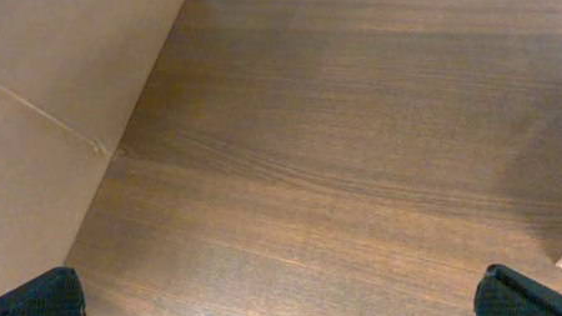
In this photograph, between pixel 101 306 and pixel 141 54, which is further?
pixel 141 54

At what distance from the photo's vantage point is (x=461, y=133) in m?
0.521

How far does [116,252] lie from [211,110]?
0.866 ft

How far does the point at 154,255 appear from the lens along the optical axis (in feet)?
1.956

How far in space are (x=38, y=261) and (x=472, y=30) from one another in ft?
2.361

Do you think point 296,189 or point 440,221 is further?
point 296,189

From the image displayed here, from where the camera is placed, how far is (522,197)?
46.7 centimetres

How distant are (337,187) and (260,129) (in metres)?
0.159

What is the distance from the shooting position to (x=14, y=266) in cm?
57.1

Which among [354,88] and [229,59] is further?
[229,59]

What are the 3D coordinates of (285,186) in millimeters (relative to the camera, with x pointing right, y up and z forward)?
(6, -40, 572)

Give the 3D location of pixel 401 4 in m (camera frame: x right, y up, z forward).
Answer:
(0.192, 0.245, 0.635)

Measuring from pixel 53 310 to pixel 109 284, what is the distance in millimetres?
575

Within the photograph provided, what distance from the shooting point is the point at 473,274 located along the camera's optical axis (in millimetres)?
453

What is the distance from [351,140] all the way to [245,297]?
25.3 cm

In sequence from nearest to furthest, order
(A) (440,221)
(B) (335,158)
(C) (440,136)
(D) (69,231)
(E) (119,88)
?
(A) (440,221) < (C) (440,136) < (B) (335,158) < (D) (69,231) < (E) (119,88)

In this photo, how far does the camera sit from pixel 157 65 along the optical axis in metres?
0.760

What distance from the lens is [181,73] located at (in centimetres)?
73.1

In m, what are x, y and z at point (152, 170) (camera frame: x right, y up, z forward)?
(-0.207, -0.020, 0.660)

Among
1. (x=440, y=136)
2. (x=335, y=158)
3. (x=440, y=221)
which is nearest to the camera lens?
(x=440, y=221)

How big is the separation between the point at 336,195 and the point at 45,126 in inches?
16.70

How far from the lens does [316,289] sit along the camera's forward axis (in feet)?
1.646

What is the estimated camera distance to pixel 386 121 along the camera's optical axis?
562 millimetres
